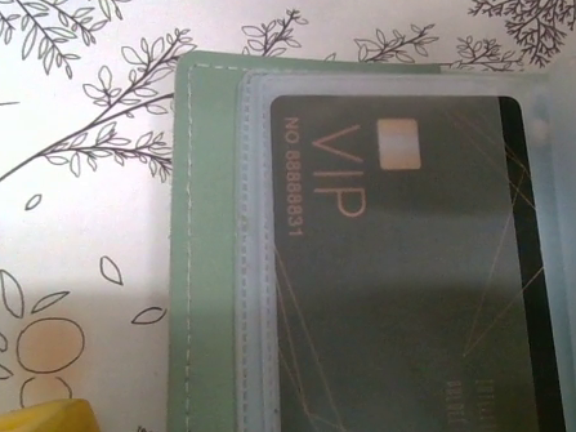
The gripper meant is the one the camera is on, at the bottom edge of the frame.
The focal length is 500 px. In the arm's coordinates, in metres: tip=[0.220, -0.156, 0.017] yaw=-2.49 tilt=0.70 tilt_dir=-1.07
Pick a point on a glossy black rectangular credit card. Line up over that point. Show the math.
Glossy black rectangular credit card: at (415, 311)
Where the gripper would land: (340, 418)
Error right in the picture: about 0.015 m
Error up in the picture: about 0.019 m
Picture right, in the arm's axes = (cos(yaw), sin(yaw)) = (cos(-2.49), sin(-2.49)) = (-0.795, -0.606)
Picture up, in the arm's axes = (-sin(yaw), cos(yaw)) = (0.606, -0.795)
Move = error right * picture right + error up * picture up = 0.015 * (-0.795, -0.606) + 0.019 * (0.606, -0.795) = (0.000, -0.024) m
Goal = tip + move = (0.220, -0.156) + (0.000, -0.024) = (0.220, -0.180) m
Length of the move = sqrt(0.000^2 + (-0.024)^2) = 0.024 m
Lined up to begin with (within 0.02 m)? 0.024 >= 0.02, so no
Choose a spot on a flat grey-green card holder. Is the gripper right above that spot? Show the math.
Flat grey-green card holder: at (209, 311)
Where the gripper would land: (340, 418)
Error right in the picture: about -0.024 m
Error up in the picture: about 0.020 m
Picture right, in the arm's axes = (cos(yaw), sin(yaw)) = (cos(-2.49), sin(-2.49)) = (-0.795, -0.606)
Picture up, in the arm's axes = (-sin(yaw), cos(yaw)) = (0.606, -0.795)
Move = error right * picture right + error up * picture up = -0.024 * (-0.795, -0.606) + 0.020 * (0.606, -0.795) = (0.031, -0.001) m
Goal = tip + move = (0.220, -0.156) + (0.031, -0.001) = (0.251, -0.157) m
Length of the move = sqrt(0.031^2 + (-0.001)^2) = 0.031 m
Lined up (within 0.02 m)? 0.031 >= 0.02, so no
